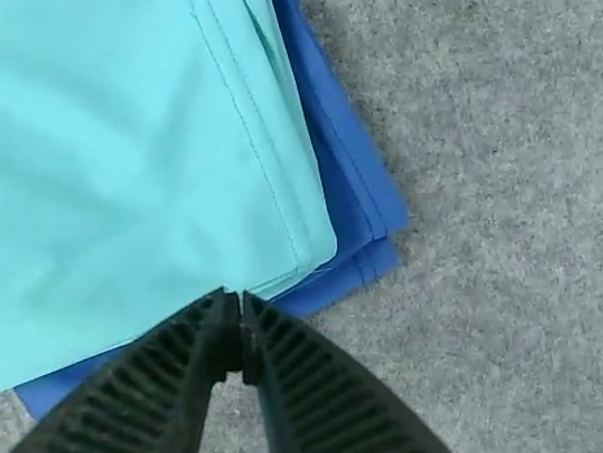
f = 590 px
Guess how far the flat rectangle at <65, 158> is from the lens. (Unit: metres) 0.212
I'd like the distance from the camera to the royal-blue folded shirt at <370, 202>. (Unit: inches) 9.6
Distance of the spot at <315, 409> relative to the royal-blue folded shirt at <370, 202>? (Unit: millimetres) 155
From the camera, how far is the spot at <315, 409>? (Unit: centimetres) 9.8
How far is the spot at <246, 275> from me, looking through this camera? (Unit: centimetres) 21.6
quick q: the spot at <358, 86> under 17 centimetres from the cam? Nope.
